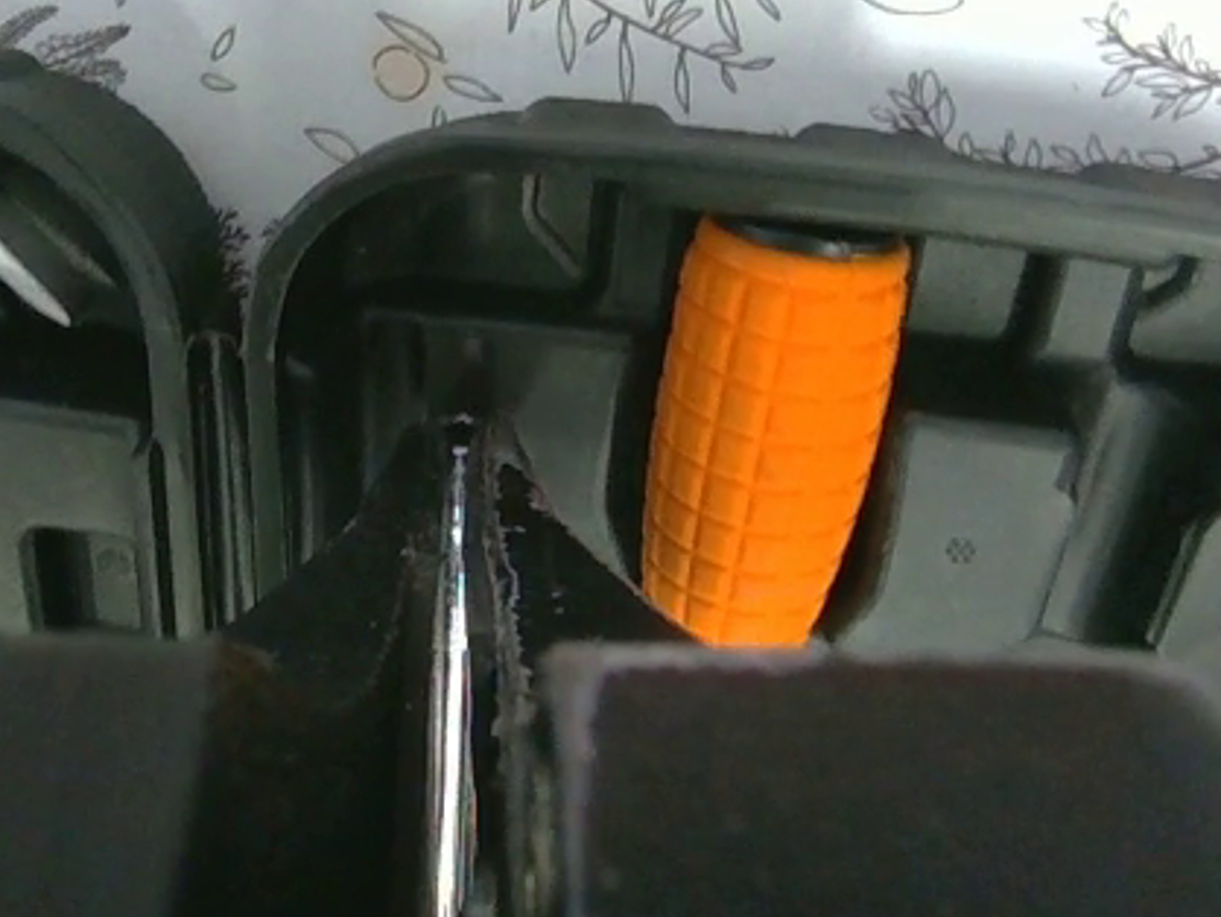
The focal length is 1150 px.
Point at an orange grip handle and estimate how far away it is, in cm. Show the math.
Pixel: (784, 334)
Edges: (658, 420), (871, 455)
Apparent span = √((871 − 658)² + (455 − 420)²) = 216 px
Real span ≈ 2.5 cm
Distance = focal length × real span / apparent span = 1150 × 2.5 / 216 = 13.3 cm
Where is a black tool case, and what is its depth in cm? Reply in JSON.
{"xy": [1134, 454], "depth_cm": 13.2}
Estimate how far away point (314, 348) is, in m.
0.139
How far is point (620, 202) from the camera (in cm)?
14.2
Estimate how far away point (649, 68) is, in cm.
14.4
